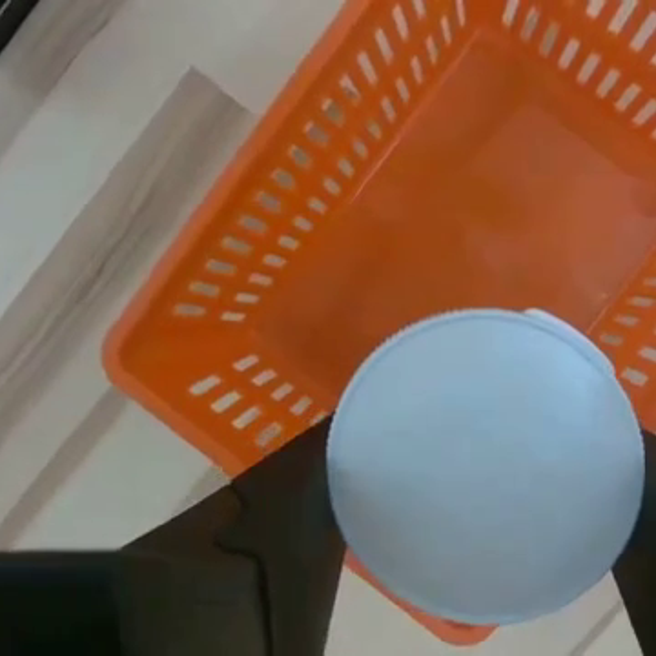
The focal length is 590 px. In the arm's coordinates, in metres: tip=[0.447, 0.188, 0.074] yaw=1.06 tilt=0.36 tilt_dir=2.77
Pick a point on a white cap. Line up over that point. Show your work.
White cap: pixel (487, 445)
Spot straight below the gripper: (469, 432)
Offset right in the image ≈ 0.001 m
Offset up in the image ≈ 0.003 m
Image right, in the arm's axes = (cos(yaw), sin(yaw)) = (cos(1.06), sin(1.06)) = (0.489, 0.872)
Image up, in the arm's axes = (-sin(yaw), cos(yaw)) = (-0.872, 0.489)
Move = offset right * image right + offset up * image up = 0.001 * (0.489, 0.872) + 0.003 * (-0.872, 0.489) = (-0.002, 0.002) m
New position = tip + move = (0.447, 0.188) + (-0.002, 0.002) = (0.445, 0.190) m
Distance to move = sqrt((-0.002)^2 + 0.002^2) = 0.003 m
Lined up before the move (within 0.02 m)? 0.003 < 0.02, so yes
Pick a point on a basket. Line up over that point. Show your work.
Basket: pixel (584, 161)
Spot straight below the gripper: (469, 432)
Offset right in the image ≈ 0.038 m
Offset up in the image ≈ 0.071 m
Image right, in the arm's axes = (cos(yaw), sin(yaw)) = (cos(1.06), sin(1.06)) = (0.489, 0.872)
Image up, in the arm's axes = (-sin(yaw), cos(yaw)) = (-0.872, 0.489)
Move = offset right * image right + offset up * image up = 0.038 * (0.489, 0.872) + 0.071 * (-0.872, 0.489) = (-0.043, 0.068) m
New position = tip + move = (0.447, 0.188) + (-0.043, 0.068) = (0.404, 0.256) m
Distance to move = sqrt((-0.043)^2 + 0.068^2) = 0.080 m
Lined up before the move (within 0.02 m)? 0.080 >= 0.02, so no
